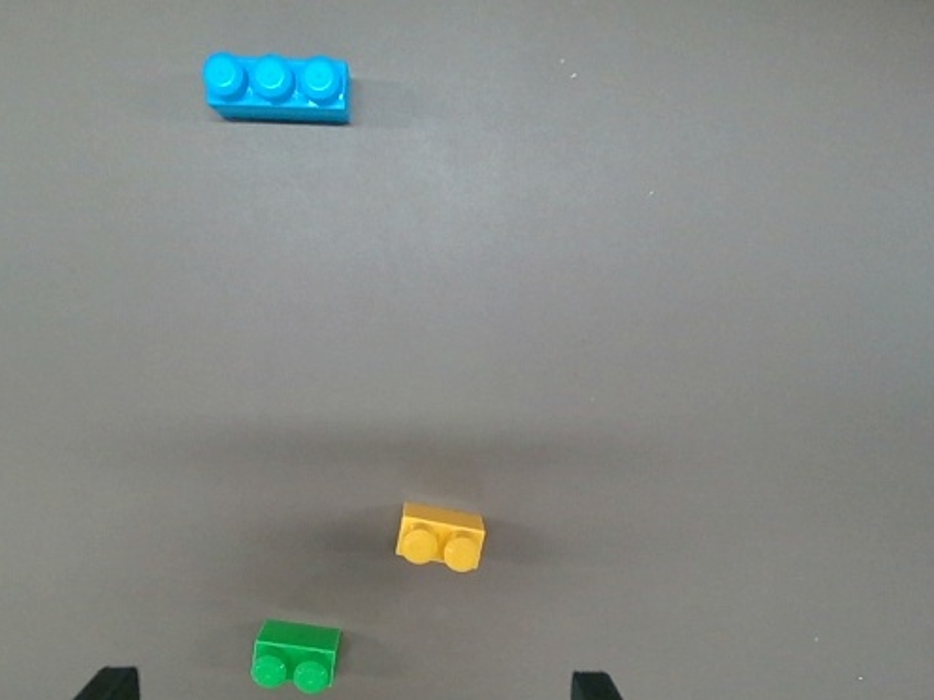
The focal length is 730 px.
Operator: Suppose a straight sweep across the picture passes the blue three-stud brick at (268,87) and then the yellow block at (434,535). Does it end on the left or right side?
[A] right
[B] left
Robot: A
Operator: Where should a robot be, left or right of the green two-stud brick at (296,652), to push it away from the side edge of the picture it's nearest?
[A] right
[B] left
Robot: B
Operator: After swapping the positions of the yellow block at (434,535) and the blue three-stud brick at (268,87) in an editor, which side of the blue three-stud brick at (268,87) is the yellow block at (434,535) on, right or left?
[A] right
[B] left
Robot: B
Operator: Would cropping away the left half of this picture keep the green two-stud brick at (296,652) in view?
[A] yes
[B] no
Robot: B
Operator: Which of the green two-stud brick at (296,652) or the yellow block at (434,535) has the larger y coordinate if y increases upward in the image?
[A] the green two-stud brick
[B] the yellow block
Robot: B
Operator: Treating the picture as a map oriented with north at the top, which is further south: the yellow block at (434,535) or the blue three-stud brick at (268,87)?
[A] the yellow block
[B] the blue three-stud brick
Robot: A
